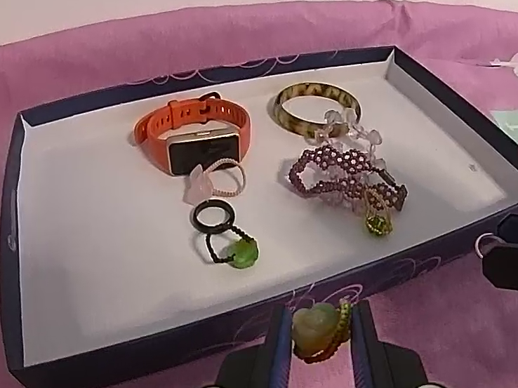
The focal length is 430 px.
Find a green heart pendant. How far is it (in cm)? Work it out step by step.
Location: (313, 330)
Edges: (318, 303), (328, 359)
Apparent size = √((328 - 318)² + (359 - 303)²) = 57 px
Physical size ≈ 1.7 cm
Depth = focal length × physical size / apparent size = 430 × 1.7 / 57 = 12.8 cm
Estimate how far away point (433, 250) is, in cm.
19.8
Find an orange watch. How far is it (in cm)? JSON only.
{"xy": [194, 135], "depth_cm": 23.3}
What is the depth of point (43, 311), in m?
0.17
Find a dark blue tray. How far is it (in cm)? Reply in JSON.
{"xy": [15, 202], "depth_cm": 18.8}
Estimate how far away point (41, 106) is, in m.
0.23
